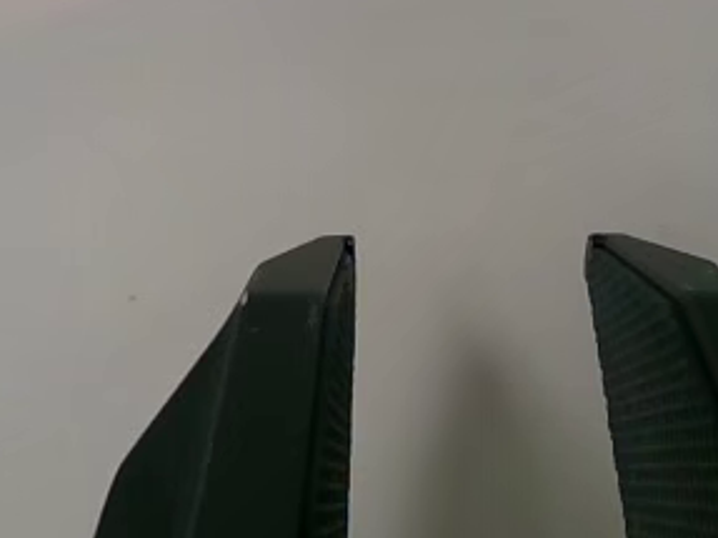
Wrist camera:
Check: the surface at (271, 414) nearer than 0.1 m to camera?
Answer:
yes
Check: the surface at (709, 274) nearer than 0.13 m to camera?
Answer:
yes
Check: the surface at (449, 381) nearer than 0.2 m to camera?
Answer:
yes
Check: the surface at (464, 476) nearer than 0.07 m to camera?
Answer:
no
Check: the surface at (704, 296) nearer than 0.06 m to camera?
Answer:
no
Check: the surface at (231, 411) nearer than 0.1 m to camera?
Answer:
yes
